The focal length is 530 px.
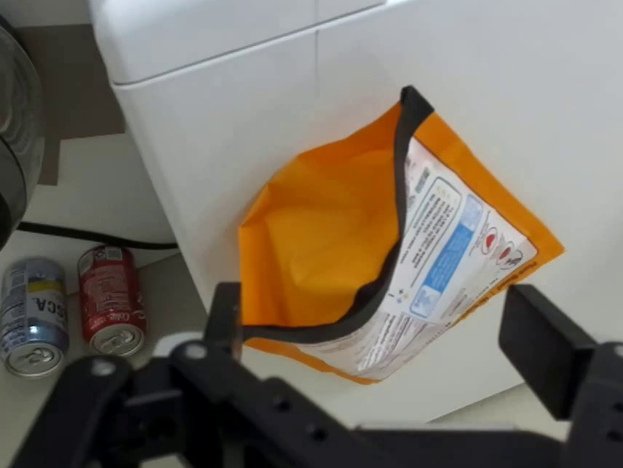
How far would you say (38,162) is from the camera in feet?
1.291

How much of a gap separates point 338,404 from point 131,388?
1.001 ft

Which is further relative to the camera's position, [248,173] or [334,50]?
[248,173]

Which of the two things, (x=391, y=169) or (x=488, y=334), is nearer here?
(x=391, y=169)

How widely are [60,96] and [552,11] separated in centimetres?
41.7

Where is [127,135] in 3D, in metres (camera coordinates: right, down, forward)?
(-0.187, -0.100, 0.531)

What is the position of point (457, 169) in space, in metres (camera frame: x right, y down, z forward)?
(0.063, -0.028, 0.239)

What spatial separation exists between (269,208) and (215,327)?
0.347 ft

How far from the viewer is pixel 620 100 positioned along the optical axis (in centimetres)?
27.4

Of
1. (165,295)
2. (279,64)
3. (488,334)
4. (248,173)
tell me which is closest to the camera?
(279,64)

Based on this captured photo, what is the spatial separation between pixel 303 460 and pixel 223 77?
0.146 m

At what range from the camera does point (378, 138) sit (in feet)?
0.699

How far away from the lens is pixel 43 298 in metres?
0.542

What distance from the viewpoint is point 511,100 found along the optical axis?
0.247 m

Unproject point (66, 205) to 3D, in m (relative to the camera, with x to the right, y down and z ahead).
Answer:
(-0.267, -0.031, 0.564)

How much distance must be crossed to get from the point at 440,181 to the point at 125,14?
5.58 inches

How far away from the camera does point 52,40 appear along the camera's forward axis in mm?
446

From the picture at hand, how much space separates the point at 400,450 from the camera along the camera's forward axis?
8.9cm

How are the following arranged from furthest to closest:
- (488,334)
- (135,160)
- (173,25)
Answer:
(135,160)
(488,334)
(173,25)

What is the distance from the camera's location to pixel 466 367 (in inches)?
16.77

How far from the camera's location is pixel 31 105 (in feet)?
1.412

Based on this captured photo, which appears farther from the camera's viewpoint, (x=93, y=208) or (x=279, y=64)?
(x=93, y=208)

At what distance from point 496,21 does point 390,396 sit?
28.3cm
